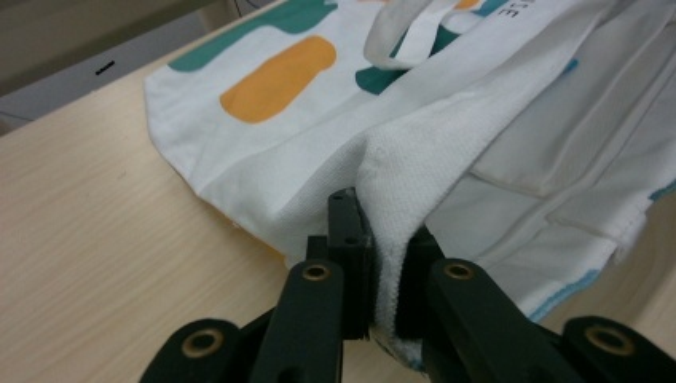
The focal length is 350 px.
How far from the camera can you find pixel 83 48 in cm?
130.7

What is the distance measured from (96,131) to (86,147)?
26 millimetres

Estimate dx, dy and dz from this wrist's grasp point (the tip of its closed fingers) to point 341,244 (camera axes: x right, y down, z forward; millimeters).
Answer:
(-9, 5, -35)

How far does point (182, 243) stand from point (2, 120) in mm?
2173

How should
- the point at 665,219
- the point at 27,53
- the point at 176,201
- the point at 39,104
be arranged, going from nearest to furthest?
the point at 665,219 < the point at 176,201 < the point at 27,53 < the point at 39,104

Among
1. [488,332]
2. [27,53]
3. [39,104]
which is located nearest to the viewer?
[488,332]

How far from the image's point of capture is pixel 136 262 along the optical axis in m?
0.248

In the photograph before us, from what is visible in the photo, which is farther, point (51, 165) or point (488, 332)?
point (51, 165)

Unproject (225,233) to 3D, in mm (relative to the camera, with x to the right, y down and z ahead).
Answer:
(-82, 31, 252)

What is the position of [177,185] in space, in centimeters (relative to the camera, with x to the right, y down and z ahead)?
(-13.6, -0.5, 29.3)

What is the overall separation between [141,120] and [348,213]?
0.361 meters

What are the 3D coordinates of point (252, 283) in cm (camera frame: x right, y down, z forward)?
(-5.5, 5.8, 22.1)

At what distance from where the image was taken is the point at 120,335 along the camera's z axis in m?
0.213

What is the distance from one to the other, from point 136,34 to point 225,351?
170.6 centimetres

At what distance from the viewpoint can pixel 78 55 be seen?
4.297 ft

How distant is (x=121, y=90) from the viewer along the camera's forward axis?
424 millimetres

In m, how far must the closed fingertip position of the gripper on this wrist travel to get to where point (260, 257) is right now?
0.139

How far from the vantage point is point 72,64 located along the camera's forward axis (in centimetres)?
130.7

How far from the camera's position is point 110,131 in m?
0.366

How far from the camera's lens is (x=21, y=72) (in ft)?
4.039

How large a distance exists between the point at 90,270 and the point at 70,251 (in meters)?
0.032

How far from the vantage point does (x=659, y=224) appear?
0.660 feet

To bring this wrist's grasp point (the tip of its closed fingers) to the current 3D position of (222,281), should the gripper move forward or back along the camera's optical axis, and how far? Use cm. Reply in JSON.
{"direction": "forward", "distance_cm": 11.2}

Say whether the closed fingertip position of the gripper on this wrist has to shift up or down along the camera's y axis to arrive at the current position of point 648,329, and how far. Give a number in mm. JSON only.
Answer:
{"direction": "down", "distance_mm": 60}

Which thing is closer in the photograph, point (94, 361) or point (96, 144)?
point (94, 361)

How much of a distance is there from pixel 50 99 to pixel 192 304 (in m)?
2.307

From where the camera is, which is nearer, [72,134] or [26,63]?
[72,134]
